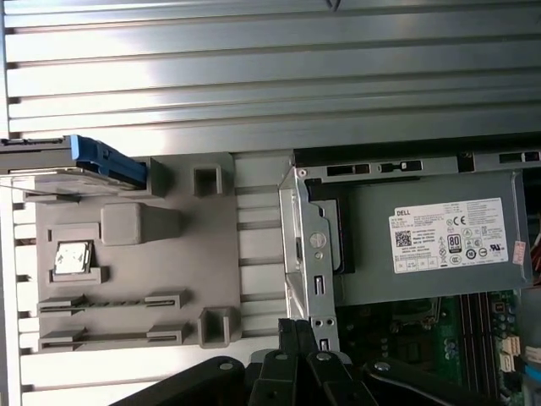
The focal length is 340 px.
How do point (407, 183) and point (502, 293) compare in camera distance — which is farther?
point (502, 293)

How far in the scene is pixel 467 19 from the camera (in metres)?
0.39

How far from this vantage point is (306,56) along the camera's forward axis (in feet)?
1.25

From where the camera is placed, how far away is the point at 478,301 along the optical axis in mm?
355

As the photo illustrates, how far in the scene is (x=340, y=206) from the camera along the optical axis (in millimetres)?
206

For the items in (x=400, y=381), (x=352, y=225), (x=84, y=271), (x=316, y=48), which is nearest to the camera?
(x=400, y=381)

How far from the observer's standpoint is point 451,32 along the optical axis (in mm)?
388

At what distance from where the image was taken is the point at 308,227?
0.20m

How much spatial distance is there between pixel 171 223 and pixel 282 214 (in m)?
0.12

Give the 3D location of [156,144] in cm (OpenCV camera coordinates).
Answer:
(-12.8, -7.1, 37.4)

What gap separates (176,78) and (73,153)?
204 mm

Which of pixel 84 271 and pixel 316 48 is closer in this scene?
pixel 84 271

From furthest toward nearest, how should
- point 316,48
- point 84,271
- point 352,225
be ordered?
point 316,48, point 84,271, point 352,225

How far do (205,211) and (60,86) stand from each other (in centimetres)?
21.9

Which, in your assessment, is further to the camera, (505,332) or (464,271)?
(505,332)

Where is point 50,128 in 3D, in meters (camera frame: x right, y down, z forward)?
(-0.248, -0.089, 0.372)

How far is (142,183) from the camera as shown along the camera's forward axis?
1.064 ft

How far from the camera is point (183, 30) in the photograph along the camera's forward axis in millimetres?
379

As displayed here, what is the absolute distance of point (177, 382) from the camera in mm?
94

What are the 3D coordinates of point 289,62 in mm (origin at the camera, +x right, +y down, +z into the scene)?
(22, -166, 381)

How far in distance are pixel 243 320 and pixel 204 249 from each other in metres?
0.09

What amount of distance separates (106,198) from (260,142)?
0.18m

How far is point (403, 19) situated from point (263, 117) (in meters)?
0.20
